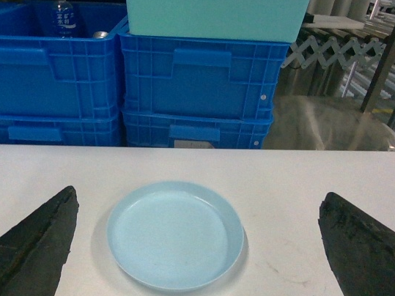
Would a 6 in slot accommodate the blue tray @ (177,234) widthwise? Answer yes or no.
No

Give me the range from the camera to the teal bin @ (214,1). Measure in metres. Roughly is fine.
The teal bin @ (214,1) appears at a camera distance of 0.49 m.

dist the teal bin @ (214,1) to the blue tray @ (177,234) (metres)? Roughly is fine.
The blue tray @ (177,234) lies at a distance from the teal bin @ (214,1) of about 0.38 m.

